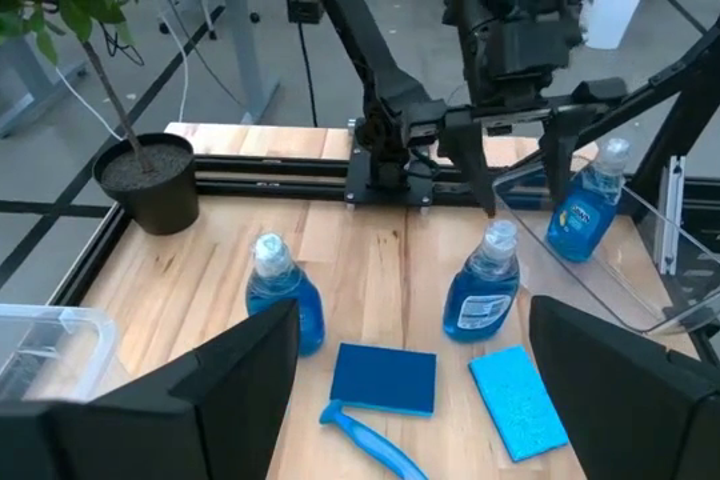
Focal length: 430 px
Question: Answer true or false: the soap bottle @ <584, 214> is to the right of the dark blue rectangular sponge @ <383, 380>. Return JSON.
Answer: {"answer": "true"}

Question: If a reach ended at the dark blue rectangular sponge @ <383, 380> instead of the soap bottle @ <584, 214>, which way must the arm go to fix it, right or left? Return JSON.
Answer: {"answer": "right"}

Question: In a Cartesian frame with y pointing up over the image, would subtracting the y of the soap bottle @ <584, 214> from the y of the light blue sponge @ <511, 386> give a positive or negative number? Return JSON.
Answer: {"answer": "negative"}

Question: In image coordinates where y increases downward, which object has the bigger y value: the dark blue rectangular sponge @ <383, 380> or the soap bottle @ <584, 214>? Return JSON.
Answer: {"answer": "the dark blue rectangular sponge"}

